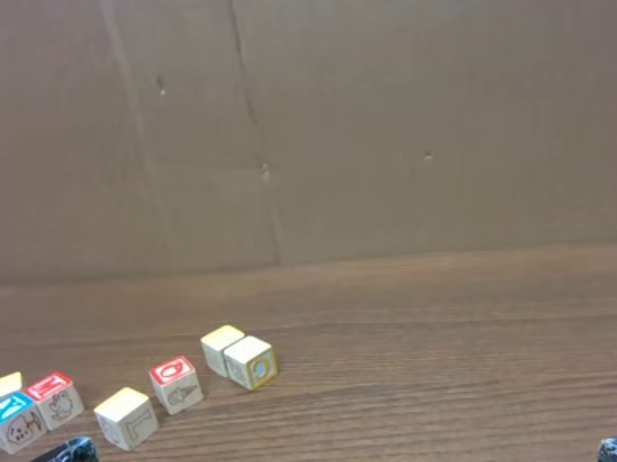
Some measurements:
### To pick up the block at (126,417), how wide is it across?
around 4 cm

